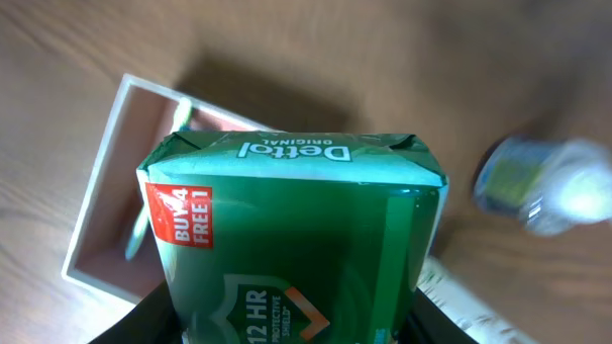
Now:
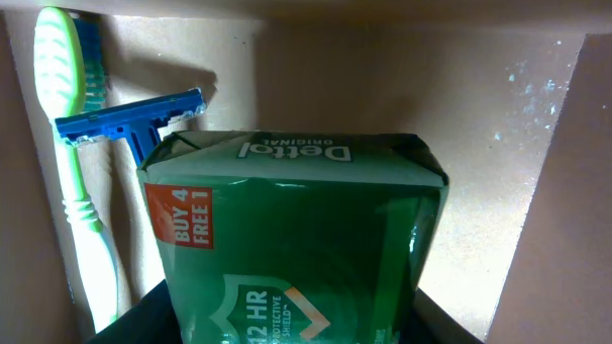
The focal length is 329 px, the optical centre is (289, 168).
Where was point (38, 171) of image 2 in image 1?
[154, 138]
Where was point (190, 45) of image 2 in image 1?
[219, 119]
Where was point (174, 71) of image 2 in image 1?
[211, 124]
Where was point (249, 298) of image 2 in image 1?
moved
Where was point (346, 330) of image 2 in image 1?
moved
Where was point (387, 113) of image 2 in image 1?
hidden
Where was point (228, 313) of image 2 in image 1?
moved
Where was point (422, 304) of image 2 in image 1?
on the gripper
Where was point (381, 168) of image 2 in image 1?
on the gripper
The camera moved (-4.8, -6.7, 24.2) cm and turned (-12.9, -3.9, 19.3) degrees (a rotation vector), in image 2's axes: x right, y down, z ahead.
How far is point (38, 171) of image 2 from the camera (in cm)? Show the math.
Same point in image 1: (154, 138)
Lens distortion: small
With the camera's turn undone = (154, 138) rotated by (12.9, 3.9, -19.3) degrees = (161, 108)
Disparity in x = 161 - 38 = 123 px
Pixels from centre = 161 - 289 = -128 px
Depth = (focal length · move right - pixels from centre · move ahead) / disparity = (329 · (-4.8) - (-128) · 24.2) / 123 = (-1579.2 - (-3097.6)) / 123 = 1518.4 / 123 = 12.3 cm
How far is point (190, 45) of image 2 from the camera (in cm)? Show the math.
Same point in image 1: (219, 119)
Lens distortion: small
With the camera's turn undone = (219, 119) rotated by (12.9, 3.9, -19.3) degrees = (213, 66)
Disparity in x = 213 - 190 = 23 px
Pixels from centre = 213 - 289 = -76 px
Depth = (focal length · move right - pixels from centre · move ahead) / disparity = (329 · (-4.8) - (-76) · 24.2) / 23 = (-1579.2 - (-1839.2)) / 23 = 260 / 23 = 11.3 cm
